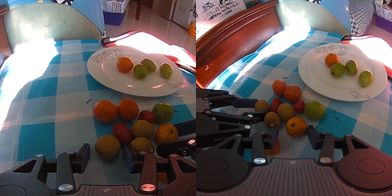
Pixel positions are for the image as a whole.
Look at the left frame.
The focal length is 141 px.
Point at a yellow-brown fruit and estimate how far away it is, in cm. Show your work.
Location: (107, 147)
Endpoints: (100, 136), (116, 157)
Apparent size = √((116 - 100)² + (157 - 136)²) = 26 px
Actual size ≈ 3.0 cm
Distance = focal length · actual size / apparent size = 141 · 3.0 / 26 = 16.3 cm
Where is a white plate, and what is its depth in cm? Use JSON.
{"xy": [111, 75], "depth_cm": 26.3}
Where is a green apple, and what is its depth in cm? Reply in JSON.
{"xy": [163, 112], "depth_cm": 18.6}
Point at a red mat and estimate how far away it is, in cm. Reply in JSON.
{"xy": [195, 65], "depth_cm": 29.4}
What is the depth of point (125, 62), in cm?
26.0
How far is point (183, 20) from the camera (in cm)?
198.5
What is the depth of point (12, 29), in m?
0.309
